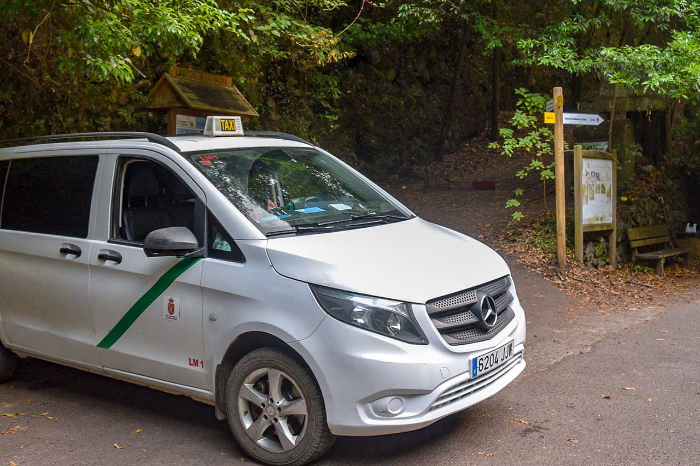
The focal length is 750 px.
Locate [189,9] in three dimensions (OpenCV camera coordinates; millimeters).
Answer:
(-1759, -2456, 8023)

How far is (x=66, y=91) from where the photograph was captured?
9.76 metres

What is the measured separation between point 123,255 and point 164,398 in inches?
59.3

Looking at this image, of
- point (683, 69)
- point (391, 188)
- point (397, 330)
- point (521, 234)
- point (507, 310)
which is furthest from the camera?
point (391, 188)

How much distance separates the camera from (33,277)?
18.9 ft

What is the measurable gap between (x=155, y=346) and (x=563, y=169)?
7777 mm

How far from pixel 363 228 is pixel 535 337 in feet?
12.2

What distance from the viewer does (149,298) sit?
16.3ft

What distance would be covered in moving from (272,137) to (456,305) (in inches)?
85.8

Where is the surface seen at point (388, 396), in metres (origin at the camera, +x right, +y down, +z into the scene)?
(0.21, 0.91, 4.23)

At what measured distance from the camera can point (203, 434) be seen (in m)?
5.22

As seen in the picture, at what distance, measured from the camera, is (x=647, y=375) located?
21.0ft

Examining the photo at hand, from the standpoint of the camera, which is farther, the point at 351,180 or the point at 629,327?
the point at 629,327

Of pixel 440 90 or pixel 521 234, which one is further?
pixel 440 90

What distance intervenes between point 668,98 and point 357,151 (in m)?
9.29

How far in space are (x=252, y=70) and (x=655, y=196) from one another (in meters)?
7.81

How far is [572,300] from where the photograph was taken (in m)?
9.89

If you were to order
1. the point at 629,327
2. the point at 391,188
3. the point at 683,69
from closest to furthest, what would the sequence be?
the point at 629,327, the point at 683,69, the point at 391,188

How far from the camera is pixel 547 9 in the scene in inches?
568

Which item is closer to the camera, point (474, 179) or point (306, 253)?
point (306, 253)

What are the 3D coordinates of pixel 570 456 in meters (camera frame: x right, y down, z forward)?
(1.33, 1.35, 4.66)

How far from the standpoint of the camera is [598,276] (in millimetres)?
11232

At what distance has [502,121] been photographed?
24521mm
